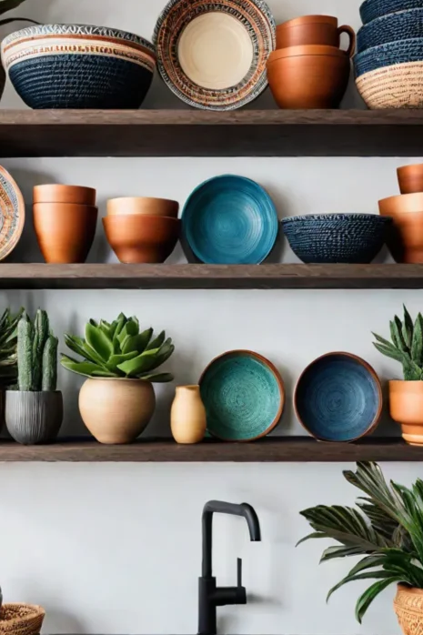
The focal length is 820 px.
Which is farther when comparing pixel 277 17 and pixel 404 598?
pixel 277 17

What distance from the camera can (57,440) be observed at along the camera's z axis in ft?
6.42

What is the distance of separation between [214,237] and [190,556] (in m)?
0.81

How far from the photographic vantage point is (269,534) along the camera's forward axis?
2070 mm

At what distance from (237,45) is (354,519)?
3.90 feet

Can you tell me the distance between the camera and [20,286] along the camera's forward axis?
2032 millimetres

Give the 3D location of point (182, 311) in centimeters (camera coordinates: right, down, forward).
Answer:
(-7, -1, 210)

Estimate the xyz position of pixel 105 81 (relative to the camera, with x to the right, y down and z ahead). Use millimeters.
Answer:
(-239, -528, 1844)

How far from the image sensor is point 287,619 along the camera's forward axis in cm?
205

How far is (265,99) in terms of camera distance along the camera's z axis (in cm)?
213

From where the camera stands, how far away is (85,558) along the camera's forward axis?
6.75ft

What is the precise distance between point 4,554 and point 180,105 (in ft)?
4.06

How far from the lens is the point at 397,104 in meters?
1.87

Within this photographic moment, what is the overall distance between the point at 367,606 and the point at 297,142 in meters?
1.07

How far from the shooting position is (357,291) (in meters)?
2.11

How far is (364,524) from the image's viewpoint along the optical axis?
1.91m

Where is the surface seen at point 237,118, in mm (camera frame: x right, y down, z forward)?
(58, -442, 1843)

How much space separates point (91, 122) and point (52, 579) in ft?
3.72

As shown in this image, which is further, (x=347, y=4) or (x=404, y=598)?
(x=347, y=4)

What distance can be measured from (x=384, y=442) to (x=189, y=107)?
951 millimetres
